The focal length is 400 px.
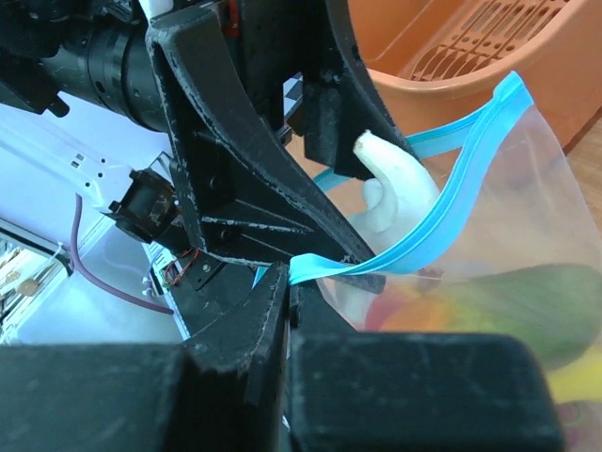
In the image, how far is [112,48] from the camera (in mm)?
173

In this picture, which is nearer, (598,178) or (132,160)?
(598,178)

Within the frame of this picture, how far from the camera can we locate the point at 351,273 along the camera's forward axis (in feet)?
0.397

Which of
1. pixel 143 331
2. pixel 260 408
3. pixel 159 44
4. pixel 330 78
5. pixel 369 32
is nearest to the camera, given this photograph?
pixel 260 408

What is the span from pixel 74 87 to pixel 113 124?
0.648m

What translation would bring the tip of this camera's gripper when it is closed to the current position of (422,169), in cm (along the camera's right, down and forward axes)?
(5.3, -4.0, 1.4)

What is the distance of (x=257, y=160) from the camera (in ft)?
0.450

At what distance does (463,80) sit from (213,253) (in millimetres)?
200

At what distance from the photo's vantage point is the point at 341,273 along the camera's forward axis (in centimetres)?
12.3

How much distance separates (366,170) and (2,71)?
0.618ft

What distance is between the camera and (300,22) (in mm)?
175

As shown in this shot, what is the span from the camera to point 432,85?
0.906ft

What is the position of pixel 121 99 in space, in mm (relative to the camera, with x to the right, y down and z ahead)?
(-80, -56, 180)

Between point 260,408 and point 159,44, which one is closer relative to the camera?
point 260,408

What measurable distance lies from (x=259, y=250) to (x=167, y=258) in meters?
0.514

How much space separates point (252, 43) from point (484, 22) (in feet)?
1.511

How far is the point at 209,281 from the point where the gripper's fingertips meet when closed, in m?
0.440

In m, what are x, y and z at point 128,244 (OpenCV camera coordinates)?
(-0.319, 0.034, 0.749)

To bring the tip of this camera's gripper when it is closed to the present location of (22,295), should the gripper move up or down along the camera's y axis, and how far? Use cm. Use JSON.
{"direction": "down", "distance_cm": 13.7}

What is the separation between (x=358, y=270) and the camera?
0.392 feet

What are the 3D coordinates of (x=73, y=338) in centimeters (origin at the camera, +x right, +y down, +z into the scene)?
(-39.2, 19.4, 69.9)

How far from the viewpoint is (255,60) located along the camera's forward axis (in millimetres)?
162

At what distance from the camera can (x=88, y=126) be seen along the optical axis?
759 mm

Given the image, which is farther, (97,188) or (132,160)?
(132,160)

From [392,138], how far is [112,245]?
0.727 m

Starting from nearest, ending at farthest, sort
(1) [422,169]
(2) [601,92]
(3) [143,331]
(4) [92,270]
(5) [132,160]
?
(1) [422,169], (2) [601,92], (3) [143,331], (4) [92,270], (5) [132,160]

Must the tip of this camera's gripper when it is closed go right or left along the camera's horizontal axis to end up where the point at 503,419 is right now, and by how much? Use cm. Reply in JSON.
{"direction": "right", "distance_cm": 1.9}
